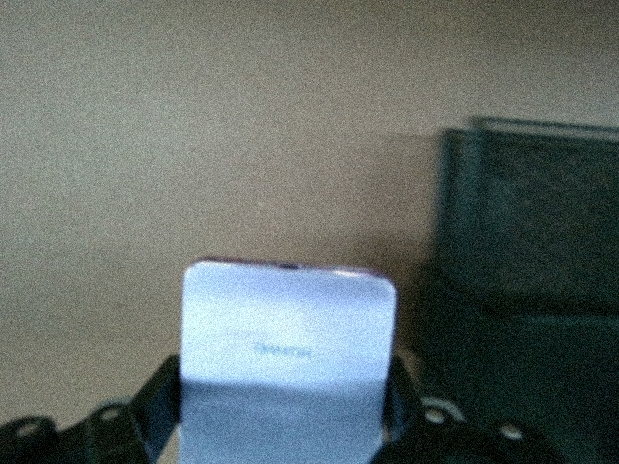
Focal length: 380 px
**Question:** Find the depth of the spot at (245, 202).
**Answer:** 14.3in

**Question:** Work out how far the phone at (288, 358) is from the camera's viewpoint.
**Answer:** 5.1in

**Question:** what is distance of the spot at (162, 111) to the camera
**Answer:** 13.7in

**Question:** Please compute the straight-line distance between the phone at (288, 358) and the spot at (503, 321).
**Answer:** 6.8in

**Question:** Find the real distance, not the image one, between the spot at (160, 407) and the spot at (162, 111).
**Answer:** 11.7in

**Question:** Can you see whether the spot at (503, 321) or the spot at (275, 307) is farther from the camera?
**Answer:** the spot at (503, 321)

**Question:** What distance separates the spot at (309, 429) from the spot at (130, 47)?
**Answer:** 14.1in

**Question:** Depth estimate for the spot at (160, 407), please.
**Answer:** 4.9in

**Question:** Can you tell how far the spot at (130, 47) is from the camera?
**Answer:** 13.4in

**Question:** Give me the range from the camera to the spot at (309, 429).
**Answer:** 5.2in

